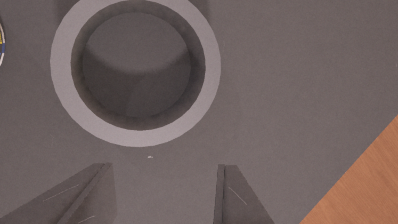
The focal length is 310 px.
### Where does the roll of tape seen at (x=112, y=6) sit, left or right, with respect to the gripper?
Left.

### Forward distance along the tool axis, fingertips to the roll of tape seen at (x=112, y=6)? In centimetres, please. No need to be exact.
Approximately 11 centimetres.

